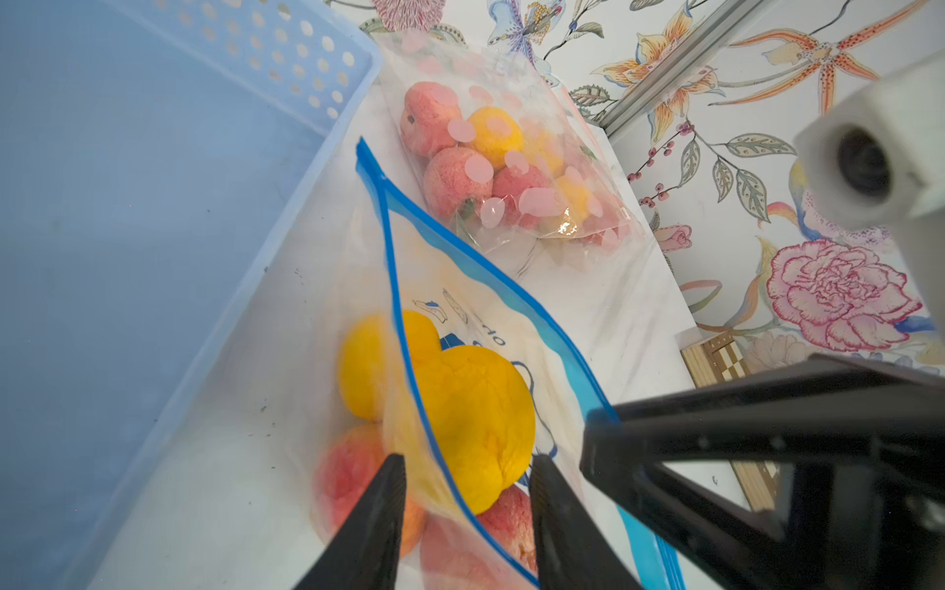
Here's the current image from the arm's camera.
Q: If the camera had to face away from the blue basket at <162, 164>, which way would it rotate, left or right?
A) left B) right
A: B
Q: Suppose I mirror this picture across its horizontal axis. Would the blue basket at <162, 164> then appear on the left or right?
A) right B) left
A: B
